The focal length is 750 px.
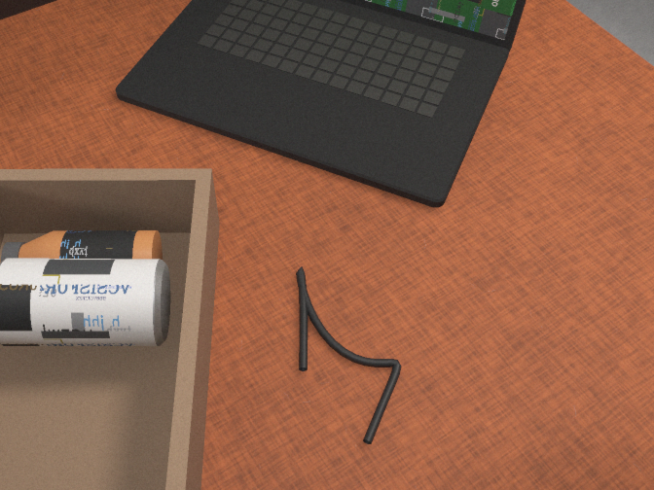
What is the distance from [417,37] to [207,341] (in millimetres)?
423

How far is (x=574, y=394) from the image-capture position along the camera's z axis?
0.585 m

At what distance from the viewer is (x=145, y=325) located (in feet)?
1.763

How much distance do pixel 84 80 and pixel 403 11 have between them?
0.350m

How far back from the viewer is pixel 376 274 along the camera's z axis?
0.644 m

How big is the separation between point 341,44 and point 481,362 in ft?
1.254

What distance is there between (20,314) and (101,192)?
0.129 metres

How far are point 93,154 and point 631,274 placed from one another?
1.654 ft

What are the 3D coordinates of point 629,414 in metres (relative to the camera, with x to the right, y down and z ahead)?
(0.231, 0.130, 0.577)

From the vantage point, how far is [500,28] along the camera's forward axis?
0.792 m

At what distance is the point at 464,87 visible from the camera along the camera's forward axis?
2.512ft

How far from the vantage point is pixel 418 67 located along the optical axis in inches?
30.78

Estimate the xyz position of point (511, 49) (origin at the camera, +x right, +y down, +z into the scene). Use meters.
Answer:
(0.201, -0.214, 0.821)

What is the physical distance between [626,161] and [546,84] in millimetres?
123

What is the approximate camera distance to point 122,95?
2.455ft

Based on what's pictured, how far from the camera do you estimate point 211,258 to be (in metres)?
0.606

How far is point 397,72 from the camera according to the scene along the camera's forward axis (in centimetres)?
77.5

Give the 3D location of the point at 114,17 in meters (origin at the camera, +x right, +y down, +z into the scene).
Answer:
(-0.238, -0.254, 0.833)
